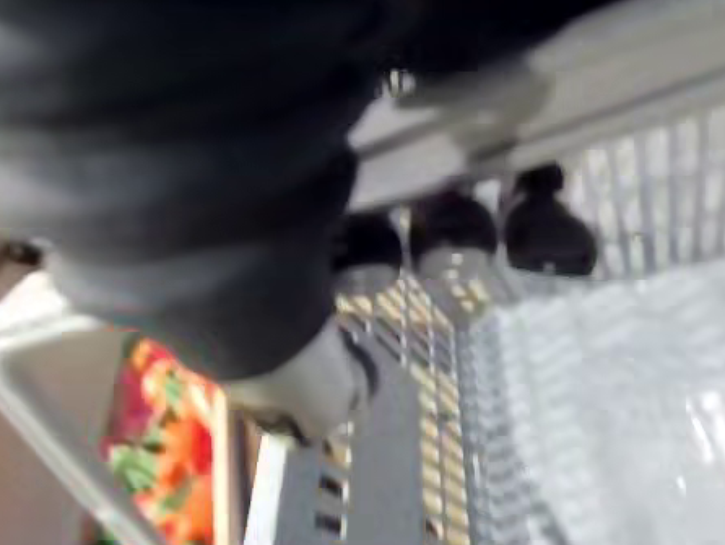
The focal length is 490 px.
The camera is separated from the spot at (514, 67) by 76 millimetres.
The spot at (662, 265) appears at a camera distance of 337 millimetres.
The spot at (291, 435) sits 90 millimetres from the camera.
From where the picture was taken, the spot at (270, 279) is about 63 millimetres away.
From where the picture was taken, the spot at (540, 366) is about 348 millimetres away.
